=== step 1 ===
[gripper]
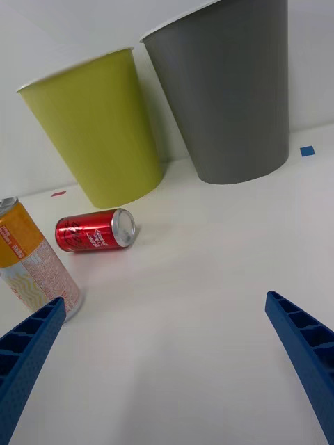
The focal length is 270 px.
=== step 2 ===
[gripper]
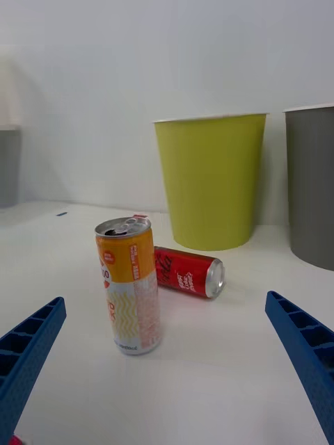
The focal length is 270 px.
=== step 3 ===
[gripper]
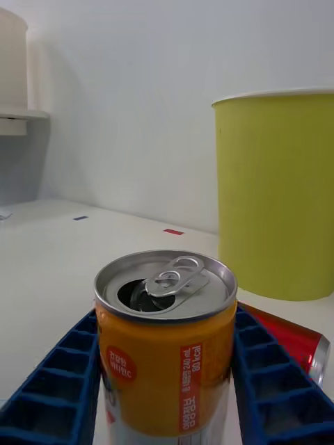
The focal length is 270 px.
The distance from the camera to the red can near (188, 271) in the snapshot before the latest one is 34.5 cm.
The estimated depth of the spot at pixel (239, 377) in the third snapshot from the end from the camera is 18.5 cm.
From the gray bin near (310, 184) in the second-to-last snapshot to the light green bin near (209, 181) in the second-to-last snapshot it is 14.7 cm.
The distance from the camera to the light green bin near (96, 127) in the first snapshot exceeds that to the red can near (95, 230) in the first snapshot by 7.2 cm.
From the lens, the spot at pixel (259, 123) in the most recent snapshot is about 27.0 cm away.
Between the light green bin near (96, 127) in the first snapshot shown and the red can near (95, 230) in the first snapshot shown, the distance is 17.4 cm.
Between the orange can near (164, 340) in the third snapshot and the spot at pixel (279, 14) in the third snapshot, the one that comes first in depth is the orange can near (164, 340) in the third snapshot.
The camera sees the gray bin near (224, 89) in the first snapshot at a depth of 34.6 cm.
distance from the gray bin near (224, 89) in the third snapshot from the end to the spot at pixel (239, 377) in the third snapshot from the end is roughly 32.1 cm
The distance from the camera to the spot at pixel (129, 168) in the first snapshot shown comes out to 46.9 cm.
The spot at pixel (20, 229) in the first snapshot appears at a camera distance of 23.9 cm.
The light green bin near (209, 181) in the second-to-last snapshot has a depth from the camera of 44.4 cm.
